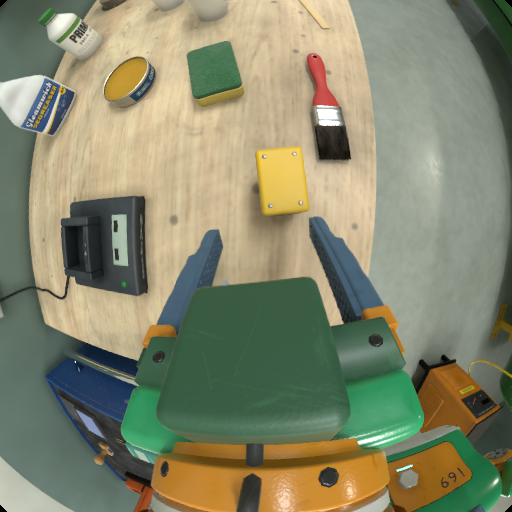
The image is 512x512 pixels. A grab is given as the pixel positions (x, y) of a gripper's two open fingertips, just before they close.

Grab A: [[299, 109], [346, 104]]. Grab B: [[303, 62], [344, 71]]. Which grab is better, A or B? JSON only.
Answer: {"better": "A", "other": "off_balance"}

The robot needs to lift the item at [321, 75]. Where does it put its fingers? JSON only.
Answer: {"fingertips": [[302, 101], [343, 102]]}

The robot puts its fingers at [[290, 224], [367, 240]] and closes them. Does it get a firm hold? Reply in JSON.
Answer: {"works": false, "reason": "finger_hits_object"}

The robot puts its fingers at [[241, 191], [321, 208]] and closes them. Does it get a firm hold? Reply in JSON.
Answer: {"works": true}

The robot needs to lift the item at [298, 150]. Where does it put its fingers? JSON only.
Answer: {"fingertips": [[248, 189], [312, 182]]}

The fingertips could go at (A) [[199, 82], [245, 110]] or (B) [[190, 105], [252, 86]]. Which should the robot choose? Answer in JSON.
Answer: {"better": "B", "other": "finger_hits_object"}

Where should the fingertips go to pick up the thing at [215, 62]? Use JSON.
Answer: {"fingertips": [[187, 85], [246, 68]]}

